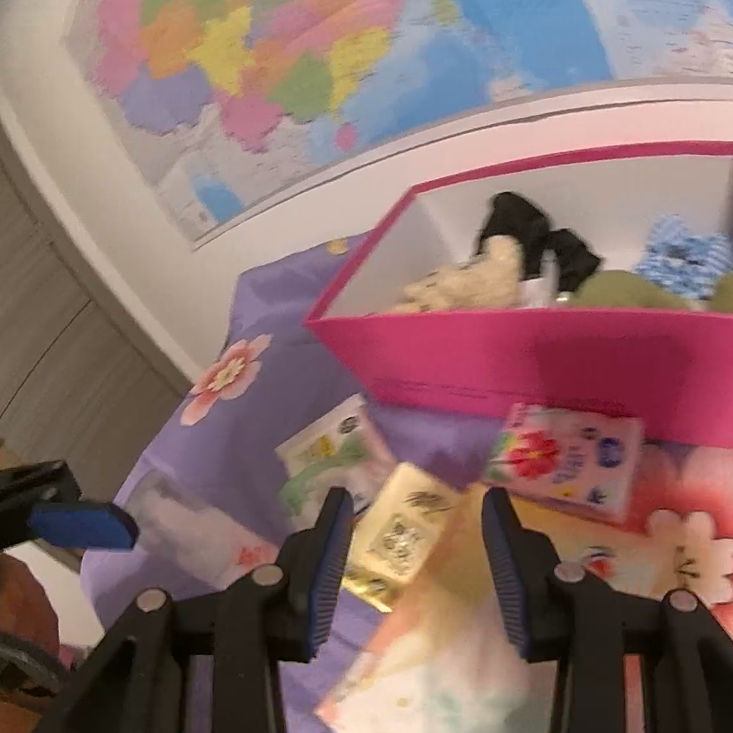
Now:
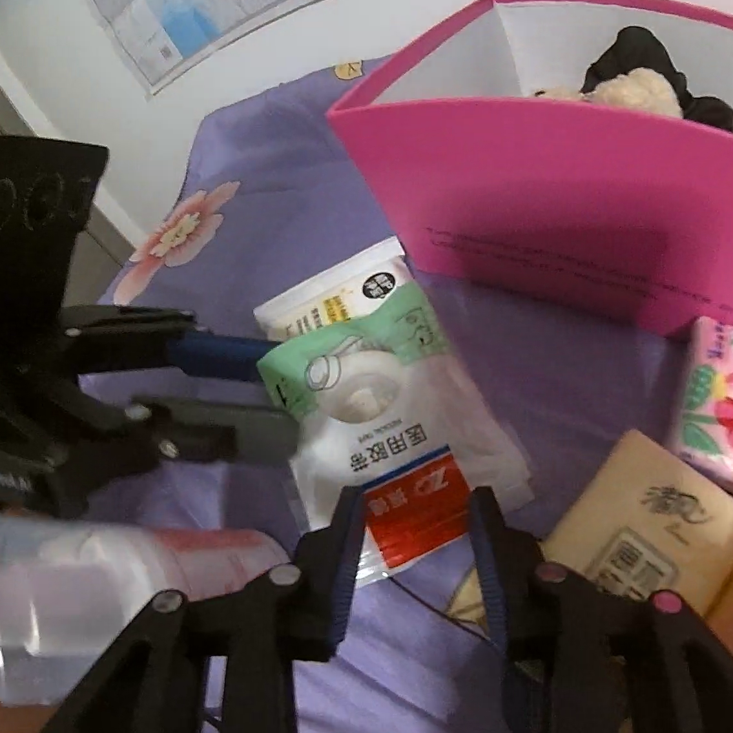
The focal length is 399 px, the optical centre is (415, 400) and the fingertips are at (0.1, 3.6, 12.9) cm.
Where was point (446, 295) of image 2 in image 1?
[391, 417]
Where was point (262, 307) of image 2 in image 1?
[281, 446]
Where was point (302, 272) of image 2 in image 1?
[307, 417]
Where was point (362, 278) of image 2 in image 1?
[339, 421]
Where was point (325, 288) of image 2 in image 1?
[318, 432]
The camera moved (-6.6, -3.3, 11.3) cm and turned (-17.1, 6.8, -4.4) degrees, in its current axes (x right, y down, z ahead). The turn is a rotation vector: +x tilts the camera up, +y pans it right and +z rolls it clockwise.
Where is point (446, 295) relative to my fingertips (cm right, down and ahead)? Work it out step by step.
In image 1: (391, 417)
Lens distortion: small
Corrected for the turn = (391, 417) rotated by (17.1, -6.8, 4.4) degrees = (344, 291)
Disparity in x = 344 - 446 = -102 px
Pixels from centre = 344 - 415 = -71 px
Depth = (focal length * move right - pixels from centre * move ahead) / disparity = (399 * (-6.6) - (-71) * 11.3) / (-102) = (-2633.4 - (-802.3)) / (-102) = -1831.1 / (-102) = 18.0 cm
Right of the camera = (x - centre x) * depth / focal length = (446 - 415) * 18.0 / 399 = 1.4 cm
Down from the camera = (y - centre y) * depth / focal length = (295 - 400) * 18.0 / 399 = -4.7 cm
From the fingertips = (right, down, depth) - fingertips = (1.4, -4.7, 18.0) - (0.1, 3.6, 12.9) = (1.3, -8.3, 5.1) cm
Would the fingertips close on that exact spot? no
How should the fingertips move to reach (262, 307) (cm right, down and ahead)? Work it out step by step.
In image 1: (281, 446)
Lens distortion: too large to triangulate
Depth by eye: about 19.7 cm
Right of the camera: about -8.1 cm
Down from the camera: about -4.9 cm
From the fingertips = (right, down, depth) - fingertips = (-8.1, -4.9, 19.7) - (0.1, 3.6, 12.9) = (-8.2, -8.5, 6.8) cm
Would the fingertips close on that exact spot? no
